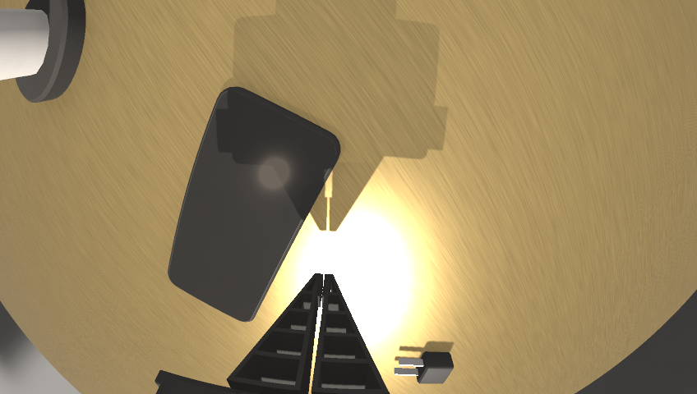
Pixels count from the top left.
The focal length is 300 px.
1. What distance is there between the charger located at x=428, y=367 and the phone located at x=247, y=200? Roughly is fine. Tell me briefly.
Just about 16 centimetres.
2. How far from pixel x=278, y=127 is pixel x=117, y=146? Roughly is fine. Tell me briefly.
Straight line: 12 centimetres.
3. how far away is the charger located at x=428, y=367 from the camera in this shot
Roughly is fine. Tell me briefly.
Somewhere near 18 centimetres.
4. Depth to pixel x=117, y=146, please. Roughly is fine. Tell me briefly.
Roughly 15 centimetres from the viewpoint.
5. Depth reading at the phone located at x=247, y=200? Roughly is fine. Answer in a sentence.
Its depth is about 15 centimetres.
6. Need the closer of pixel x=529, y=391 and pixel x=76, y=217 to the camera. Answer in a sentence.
Pixel x=76, y=217 is closer.
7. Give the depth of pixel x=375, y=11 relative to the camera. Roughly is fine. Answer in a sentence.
I'd estimate 12 centimetres.
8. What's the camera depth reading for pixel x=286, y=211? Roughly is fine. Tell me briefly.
15 centimetres, roughly.
